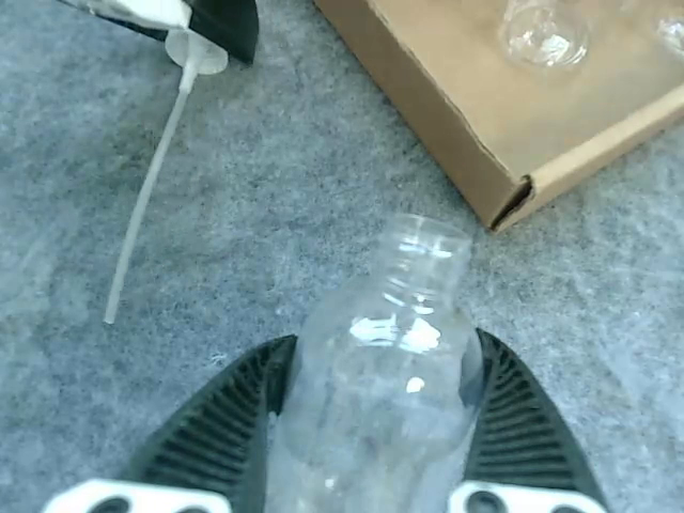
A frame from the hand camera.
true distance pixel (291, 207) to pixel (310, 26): 8.4 cm
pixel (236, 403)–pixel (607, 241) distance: 14.5 cm
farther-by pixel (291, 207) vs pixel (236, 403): 8.5 cm
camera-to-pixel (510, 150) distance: 18.8 cm
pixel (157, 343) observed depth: 16.7 cm
